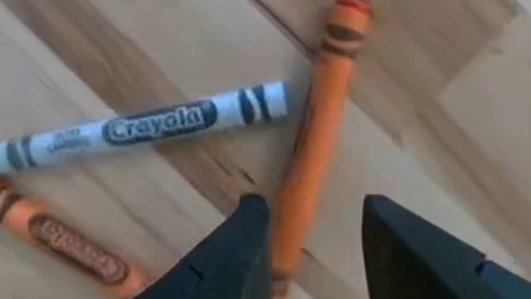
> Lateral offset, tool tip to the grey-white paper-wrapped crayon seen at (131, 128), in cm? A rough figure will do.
Left: 5 cm
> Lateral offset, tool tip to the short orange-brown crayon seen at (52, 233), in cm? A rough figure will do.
Left: 7 cm
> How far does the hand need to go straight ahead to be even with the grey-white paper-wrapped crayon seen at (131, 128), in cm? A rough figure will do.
About 2 cm
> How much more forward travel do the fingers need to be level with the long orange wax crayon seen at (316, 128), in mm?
About 20 mm
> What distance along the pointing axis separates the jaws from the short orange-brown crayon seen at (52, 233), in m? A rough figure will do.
About 0.02 m
